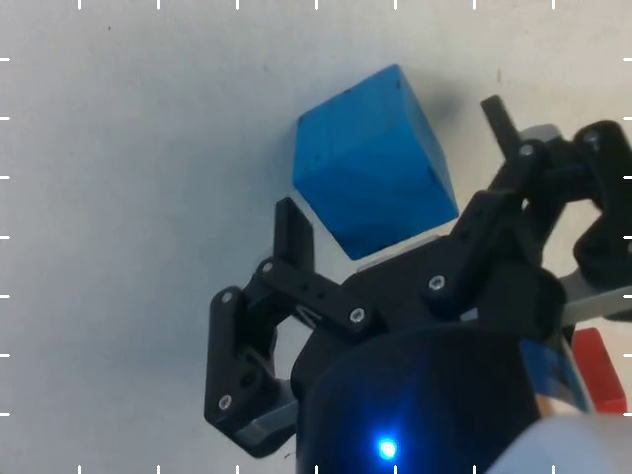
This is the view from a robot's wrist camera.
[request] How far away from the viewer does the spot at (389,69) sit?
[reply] 24.9 cm.
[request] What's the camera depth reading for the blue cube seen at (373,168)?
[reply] 22.1 cm.
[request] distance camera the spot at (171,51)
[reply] 25.1 cm.
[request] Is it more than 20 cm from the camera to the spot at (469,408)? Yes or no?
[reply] No.
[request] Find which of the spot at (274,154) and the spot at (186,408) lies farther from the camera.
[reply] The spot at (186,408).
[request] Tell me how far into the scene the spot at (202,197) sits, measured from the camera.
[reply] 29.9 cm.
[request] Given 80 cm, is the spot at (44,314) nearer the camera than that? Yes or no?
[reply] Yes.
